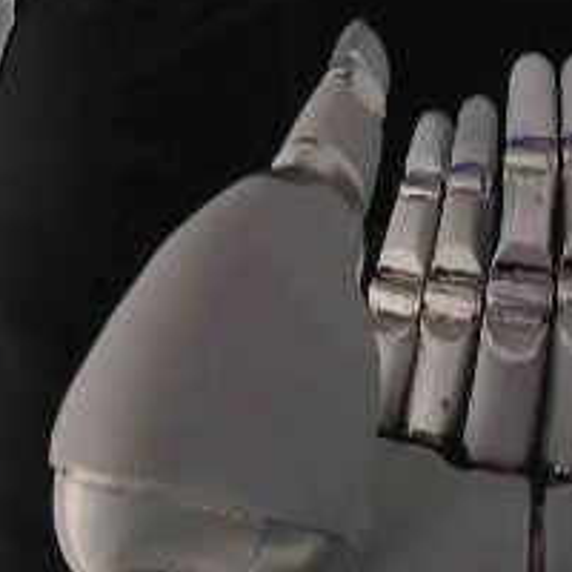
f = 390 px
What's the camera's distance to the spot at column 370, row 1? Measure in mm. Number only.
633
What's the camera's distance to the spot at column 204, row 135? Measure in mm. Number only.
744
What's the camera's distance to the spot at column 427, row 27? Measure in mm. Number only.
583
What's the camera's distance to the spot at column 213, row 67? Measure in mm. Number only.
759
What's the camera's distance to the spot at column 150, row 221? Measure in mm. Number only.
774
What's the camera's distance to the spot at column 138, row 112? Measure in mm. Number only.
830
